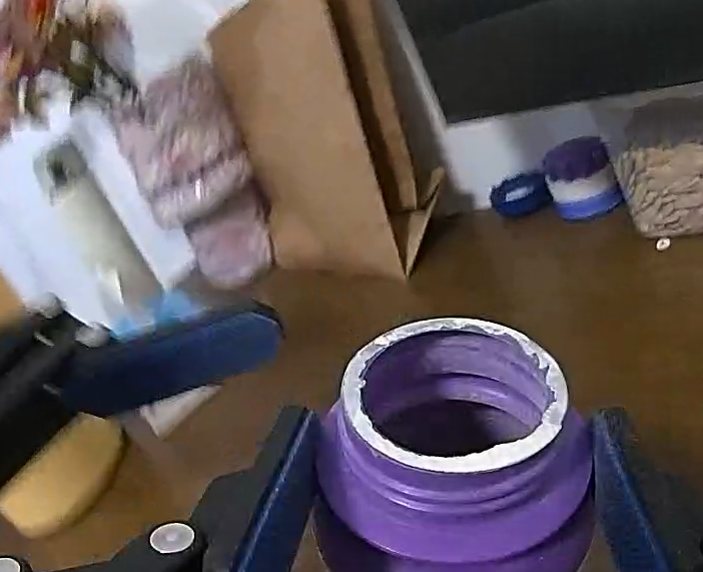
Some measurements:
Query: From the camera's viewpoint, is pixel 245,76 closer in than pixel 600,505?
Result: no
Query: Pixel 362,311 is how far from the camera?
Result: ~50.7 centimetres
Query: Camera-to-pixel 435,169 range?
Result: ~57.7 centimetres
